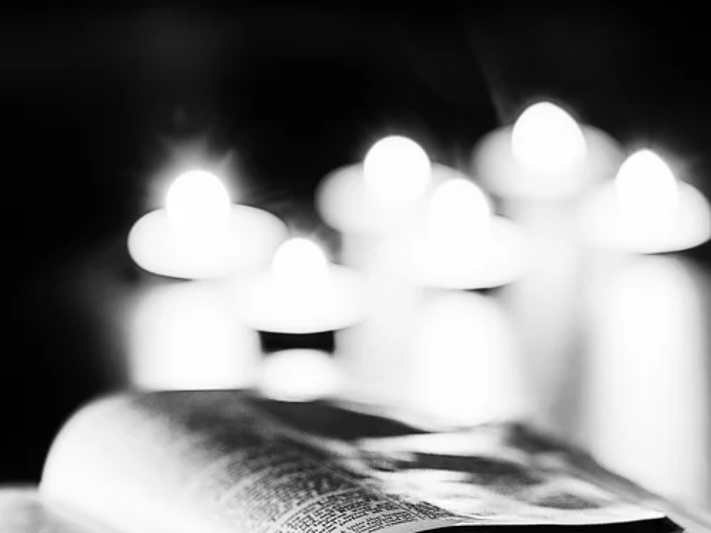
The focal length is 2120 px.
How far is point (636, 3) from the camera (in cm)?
121.5
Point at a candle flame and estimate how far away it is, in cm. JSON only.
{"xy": [547, 138], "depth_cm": 97.2}
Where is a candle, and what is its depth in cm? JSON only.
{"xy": [556, 238], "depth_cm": 89.9}
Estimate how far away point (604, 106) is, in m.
1.112
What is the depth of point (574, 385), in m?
0.712
